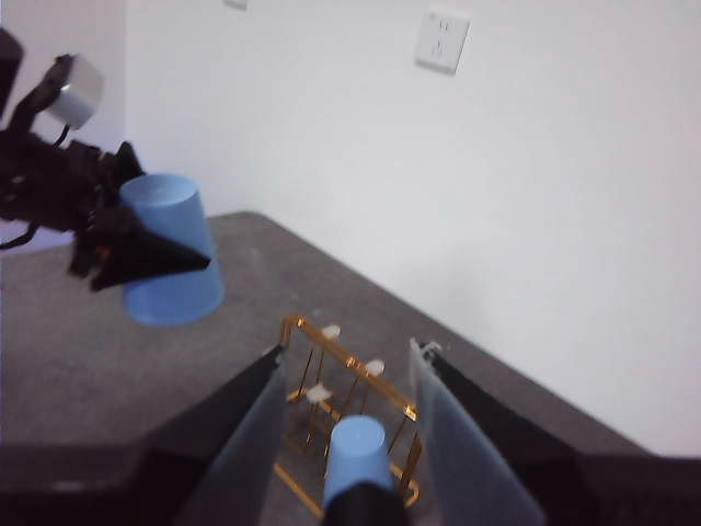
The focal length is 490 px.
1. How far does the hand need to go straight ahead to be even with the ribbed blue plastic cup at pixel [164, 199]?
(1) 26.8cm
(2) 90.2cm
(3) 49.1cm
(1) 26.8cm
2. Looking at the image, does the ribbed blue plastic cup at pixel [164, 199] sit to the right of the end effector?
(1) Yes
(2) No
(2) No
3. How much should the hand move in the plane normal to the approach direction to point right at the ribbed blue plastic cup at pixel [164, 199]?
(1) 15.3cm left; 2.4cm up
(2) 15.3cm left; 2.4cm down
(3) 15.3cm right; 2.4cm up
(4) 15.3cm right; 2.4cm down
(2) 15.3cm left; 2.4cm down
